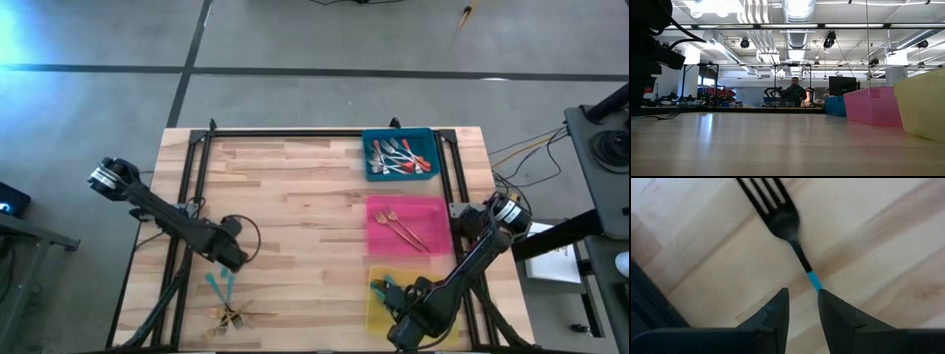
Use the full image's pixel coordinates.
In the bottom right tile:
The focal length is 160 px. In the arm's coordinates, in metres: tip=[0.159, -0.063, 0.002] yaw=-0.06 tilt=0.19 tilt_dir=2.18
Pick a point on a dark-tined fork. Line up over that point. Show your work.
Dark-tined fork: at (778, 211)
Where the gripper would land: (805, 287)
Gap right in the image ≈ -0.019 m
Gap up in the image ≈ 0.057 m
Image right, in the arm's axes = (cos(yaw), sin(yaw)) = (cos(-0.06), sin(-0.06)) = (0.998, -0.060)
Image up, in the arm's axes = (-sin(yaw), cos(yaw)) = (0.060, 0.998)
Move = gap right × image right + gap up × image up = -0.019 × (0.998, -0.060) + 0.057 × (0.060, 0.998) = (-0.016, 0.058) m
Goal = tip + move = (0.159, -0.063) + (-0.016, 0.058) = (0.143, -0.005) m
Distance to move = √((-0.016)² + 0.058²) = 0.060 m
Lined up to begin with (within 0.02 m)? 0.060 ≥ 0.02, so no
